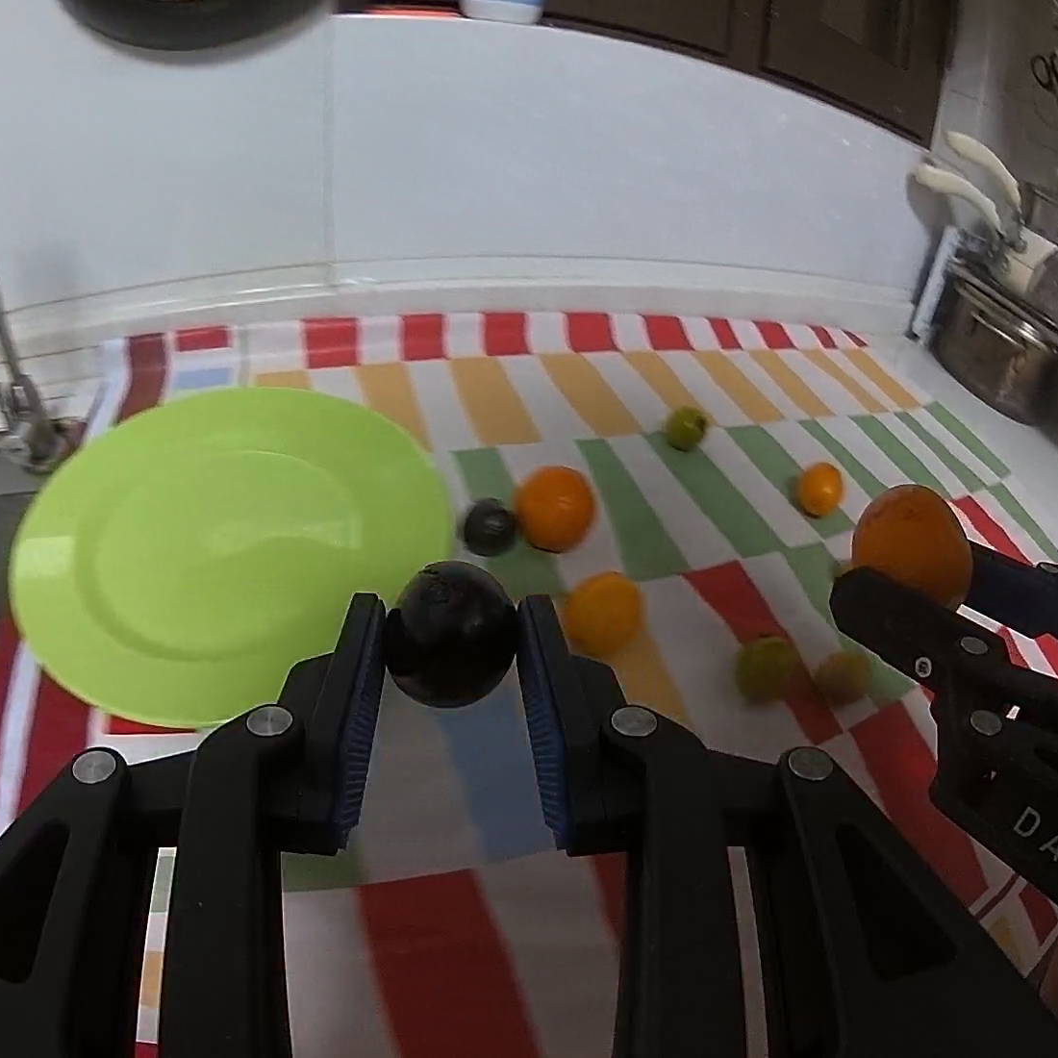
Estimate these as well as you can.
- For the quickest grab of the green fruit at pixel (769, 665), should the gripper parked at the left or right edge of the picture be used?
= right
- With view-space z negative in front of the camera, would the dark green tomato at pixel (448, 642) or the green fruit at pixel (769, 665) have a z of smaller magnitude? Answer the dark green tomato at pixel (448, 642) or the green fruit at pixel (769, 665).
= the dark green tomato
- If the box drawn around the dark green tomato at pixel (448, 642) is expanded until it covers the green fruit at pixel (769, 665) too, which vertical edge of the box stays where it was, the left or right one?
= left
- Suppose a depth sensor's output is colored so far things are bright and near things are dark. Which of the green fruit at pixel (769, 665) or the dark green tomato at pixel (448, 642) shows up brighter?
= the green fruit
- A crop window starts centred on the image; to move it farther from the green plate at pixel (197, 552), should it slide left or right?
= right
